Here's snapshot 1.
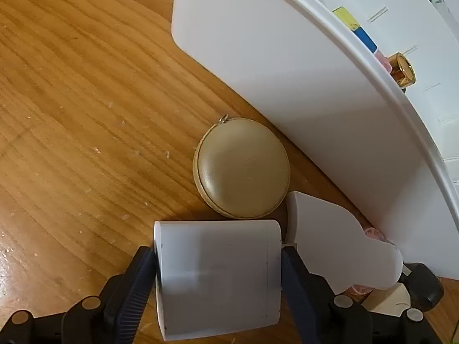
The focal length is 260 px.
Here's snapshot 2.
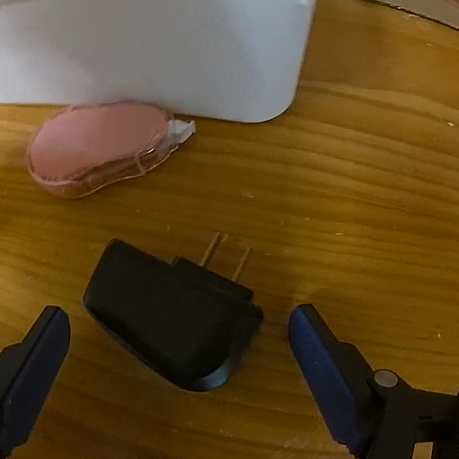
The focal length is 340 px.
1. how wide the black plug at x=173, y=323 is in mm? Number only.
37
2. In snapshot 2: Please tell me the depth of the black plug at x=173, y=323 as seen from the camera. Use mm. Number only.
102
